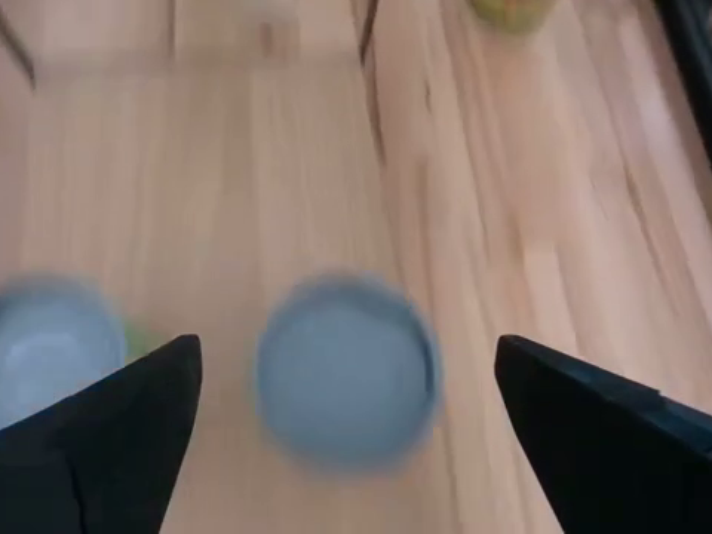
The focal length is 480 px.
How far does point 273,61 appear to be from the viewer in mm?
349

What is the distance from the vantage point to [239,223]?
1.001ft

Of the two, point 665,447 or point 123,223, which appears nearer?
point 665,447

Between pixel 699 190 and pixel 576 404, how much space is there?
0.36m

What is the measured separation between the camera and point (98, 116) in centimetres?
31.4

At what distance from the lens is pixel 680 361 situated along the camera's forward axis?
32.6cm

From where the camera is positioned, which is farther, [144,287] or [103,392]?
[144,287]

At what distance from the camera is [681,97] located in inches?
15.58

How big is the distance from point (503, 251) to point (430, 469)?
14.7 cm

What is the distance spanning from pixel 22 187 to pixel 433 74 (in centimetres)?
29.8

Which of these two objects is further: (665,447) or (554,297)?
(554,297)

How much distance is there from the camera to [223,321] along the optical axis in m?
0.28

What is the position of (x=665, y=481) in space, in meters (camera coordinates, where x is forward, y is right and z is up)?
(0.067, 0.041, -0.028)

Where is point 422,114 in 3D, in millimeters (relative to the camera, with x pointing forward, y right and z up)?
(354, 47, 110)

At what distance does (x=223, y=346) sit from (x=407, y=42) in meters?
0.27

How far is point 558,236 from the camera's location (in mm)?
340

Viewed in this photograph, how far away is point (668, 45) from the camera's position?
0.41m
